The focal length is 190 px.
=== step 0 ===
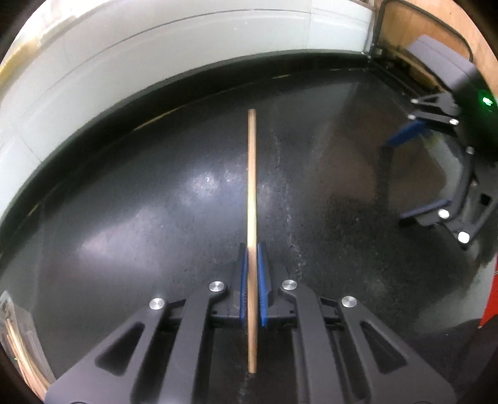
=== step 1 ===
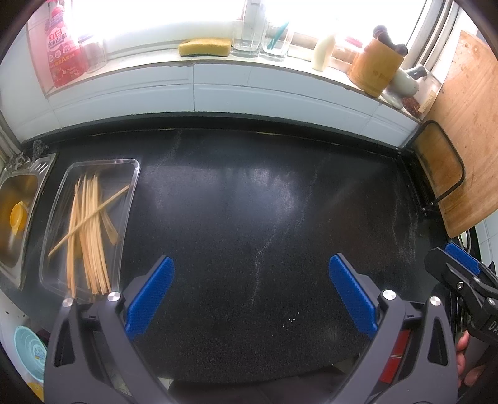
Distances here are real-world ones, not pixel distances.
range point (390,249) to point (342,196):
7.2 inches
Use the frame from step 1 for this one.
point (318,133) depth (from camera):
18.0 inches
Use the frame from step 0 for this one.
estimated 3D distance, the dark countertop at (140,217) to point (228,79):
8.1 inches
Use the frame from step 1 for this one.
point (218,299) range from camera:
10.6 inches
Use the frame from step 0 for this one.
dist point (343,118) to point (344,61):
7.6 inches
